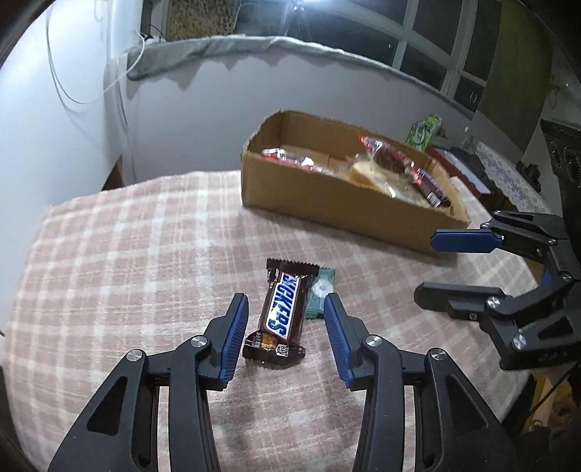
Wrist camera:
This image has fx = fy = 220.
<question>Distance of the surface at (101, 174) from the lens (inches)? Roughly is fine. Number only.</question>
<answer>16</answer>
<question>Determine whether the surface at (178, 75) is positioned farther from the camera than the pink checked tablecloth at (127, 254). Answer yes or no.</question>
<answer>yes</answer>
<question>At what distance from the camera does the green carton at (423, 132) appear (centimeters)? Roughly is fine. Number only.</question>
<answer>73</answer>
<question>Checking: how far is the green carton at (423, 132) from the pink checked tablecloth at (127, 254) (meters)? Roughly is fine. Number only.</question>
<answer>1.03</answer>
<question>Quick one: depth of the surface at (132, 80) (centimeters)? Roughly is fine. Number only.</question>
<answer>37</answer>
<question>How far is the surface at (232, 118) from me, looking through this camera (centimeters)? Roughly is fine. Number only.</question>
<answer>58</answer>
